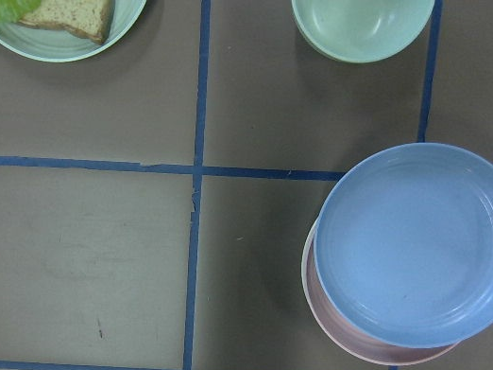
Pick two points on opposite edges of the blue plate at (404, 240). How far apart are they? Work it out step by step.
Physical size ≈ 21.8 cm
Edges: (404, 145), (404, 345)
Apparent size = 345 − 145 = 200 px
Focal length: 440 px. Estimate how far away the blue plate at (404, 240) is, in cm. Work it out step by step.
Distance = focal length × physical size ÷ apparent size = 440 × 21.8 ÷ 200 = 48.0 cm
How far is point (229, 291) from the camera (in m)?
0.507
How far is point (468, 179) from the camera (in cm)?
44.2
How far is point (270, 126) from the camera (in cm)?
48.1
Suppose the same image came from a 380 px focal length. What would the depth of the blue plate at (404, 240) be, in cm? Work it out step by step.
Distance = focal length × physical size ÷ apparent size = 380 × 21.8 ÷ 200 = 41.4 cm
